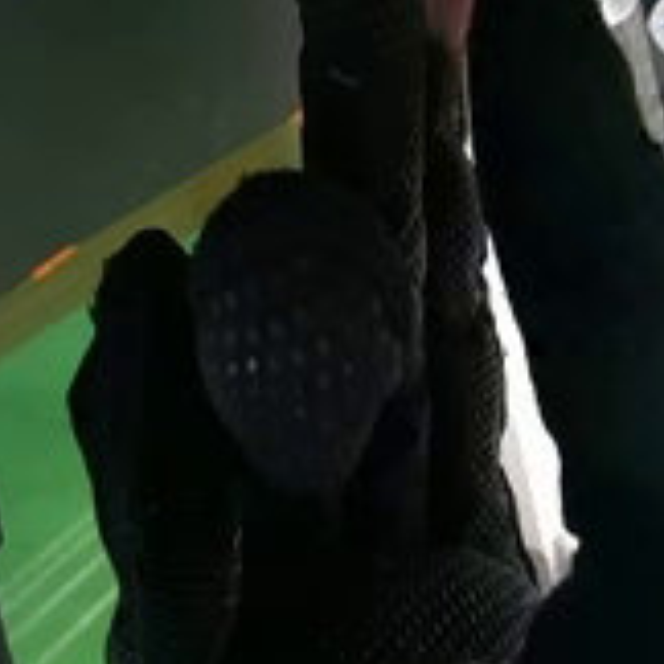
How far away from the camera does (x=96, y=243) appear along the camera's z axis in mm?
255

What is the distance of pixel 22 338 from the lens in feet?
1.034

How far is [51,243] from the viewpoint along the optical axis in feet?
0.703

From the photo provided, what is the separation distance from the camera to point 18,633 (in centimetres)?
96.1

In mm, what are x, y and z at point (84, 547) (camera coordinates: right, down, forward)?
(-564, 274, 1037)

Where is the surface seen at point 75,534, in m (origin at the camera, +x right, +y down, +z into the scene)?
(-0.579, 0.257, 1.028)

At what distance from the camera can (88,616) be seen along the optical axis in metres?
1.036

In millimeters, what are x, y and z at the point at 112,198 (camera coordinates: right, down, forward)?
(-110, -37, 224)

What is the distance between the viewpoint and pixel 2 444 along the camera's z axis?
0.958 m

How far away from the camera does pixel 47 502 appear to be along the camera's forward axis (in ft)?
3.281

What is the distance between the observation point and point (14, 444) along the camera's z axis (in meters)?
0.971

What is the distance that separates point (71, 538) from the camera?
1.024 m
